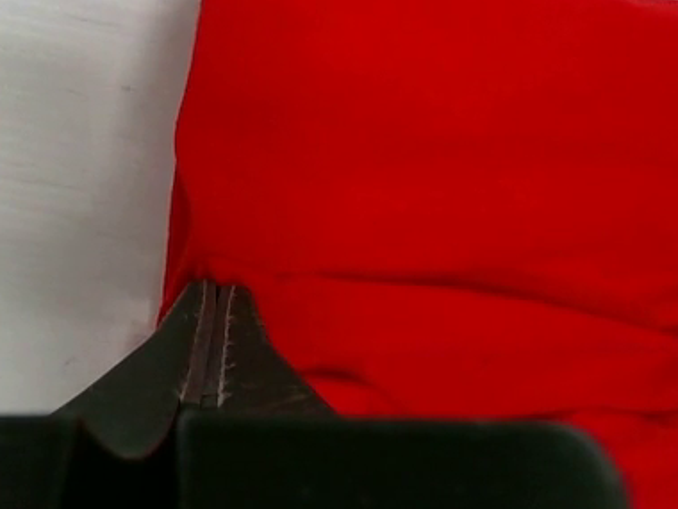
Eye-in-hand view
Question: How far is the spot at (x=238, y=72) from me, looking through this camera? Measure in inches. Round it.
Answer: 7 in

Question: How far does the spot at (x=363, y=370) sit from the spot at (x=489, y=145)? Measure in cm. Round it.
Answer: 8 cm

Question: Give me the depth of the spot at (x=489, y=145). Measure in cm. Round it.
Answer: 20 cm

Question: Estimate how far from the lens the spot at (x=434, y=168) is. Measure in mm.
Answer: 198 mm

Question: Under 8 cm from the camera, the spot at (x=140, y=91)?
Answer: nope

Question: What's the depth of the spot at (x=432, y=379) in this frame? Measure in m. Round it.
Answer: 0.23 m

